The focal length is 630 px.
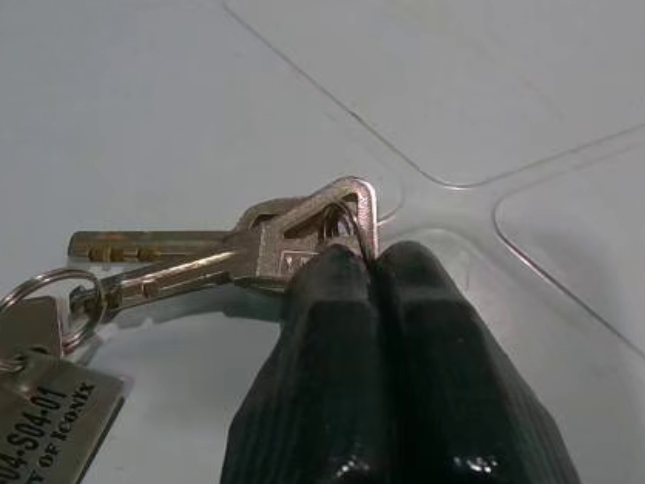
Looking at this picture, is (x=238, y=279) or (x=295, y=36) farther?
(x=295, y=36)

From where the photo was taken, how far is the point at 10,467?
90 millimetres

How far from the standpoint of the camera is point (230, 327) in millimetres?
112

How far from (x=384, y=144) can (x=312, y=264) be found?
5.5 centimetres

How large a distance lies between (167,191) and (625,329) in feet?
0.300

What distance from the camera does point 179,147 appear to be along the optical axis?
144 millimetres

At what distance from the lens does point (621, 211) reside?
129mm

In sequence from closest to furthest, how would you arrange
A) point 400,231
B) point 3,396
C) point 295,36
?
1. point 3,396
2. point 400,231
3. point 295,36

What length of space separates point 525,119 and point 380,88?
36 millimetres

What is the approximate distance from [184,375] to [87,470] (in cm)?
2.1

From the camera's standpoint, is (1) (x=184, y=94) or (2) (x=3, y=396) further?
(1) (x=184, y=94)

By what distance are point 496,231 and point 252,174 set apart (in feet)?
0.172

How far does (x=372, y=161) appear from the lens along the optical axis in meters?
0.141

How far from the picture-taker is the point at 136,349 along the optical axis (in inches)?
4.29

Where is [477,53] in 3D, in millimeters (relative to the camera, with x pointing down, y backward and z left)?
(-51, -172, -42)

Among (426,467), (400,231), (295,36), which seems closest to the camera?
(426,467)

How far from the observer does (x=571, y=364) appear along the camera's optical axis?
0.342ft

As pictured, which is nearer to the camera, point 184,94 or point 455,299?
point 455,299

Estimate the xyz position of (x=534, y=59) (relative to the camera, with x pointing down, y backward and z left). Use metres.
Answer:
(-0.049, -0.169, -0.057)

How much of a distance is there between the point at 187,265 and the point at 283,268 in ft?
0.056

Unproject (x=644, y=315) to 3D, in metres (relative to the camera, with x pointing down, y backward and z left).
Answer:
(0.013, -0.111, -0.056)

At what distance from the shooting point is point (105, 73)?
6.52 inches

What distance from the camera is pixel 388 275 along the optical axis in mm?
90
